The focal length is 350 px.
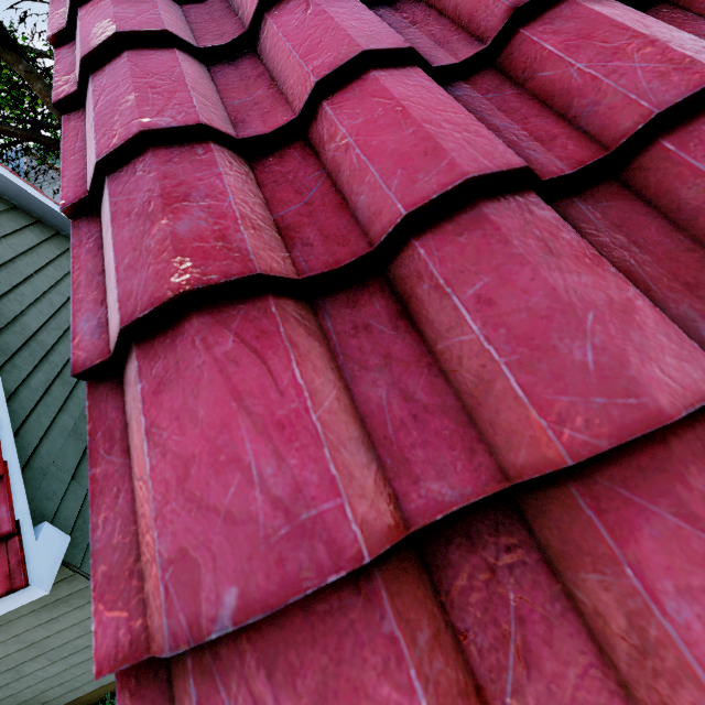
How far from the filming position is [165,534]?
1.58 feet

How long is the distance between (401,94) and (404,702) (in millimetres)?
1059

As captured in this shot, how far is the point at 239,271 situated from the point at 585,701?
0.79 m

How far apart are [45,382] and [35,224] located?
268 centimetres

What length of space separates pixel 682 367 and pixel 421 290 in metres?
0.39

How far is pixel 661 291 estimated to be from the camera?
0.64m

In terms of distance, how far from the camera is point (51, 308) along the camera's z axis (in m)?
4.73

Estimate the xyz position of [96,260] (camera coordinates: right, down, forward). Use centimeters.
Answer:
(-59, -21, 81)

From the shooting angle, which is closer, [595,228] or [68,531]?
[595,228]

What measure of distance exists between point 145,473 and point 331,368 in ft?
1.08

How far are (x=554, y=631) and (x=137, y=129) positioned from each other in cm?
121

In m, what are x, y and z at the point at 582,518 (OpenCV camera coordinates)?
(0.31, 0.22, 0.47)

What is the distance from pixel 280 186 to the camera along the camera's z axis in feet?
2.81

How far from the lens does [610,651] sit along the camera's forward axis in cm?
44

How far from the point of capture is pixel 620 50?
0.78 m

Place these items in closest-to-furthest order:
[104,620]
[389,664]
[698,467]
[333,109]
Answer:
[389,664]
[698,467]
[104,620]
[333,109]

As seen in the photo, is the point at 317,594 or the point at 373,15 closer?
the point at 317,594

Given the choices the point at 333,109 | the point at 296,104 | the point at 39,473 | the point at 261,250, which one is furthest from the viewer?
the point at 39,473

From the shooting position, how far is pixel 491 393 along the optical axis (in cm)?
54

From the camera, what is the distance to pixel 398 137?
74cm

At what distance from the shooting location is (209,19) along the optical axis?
4.00ft

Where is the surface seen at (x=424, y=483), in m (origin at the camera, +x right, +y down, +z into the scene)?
(0.11, 0.20, 0.54)

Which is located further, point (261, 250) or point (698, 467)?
point (261, 250)
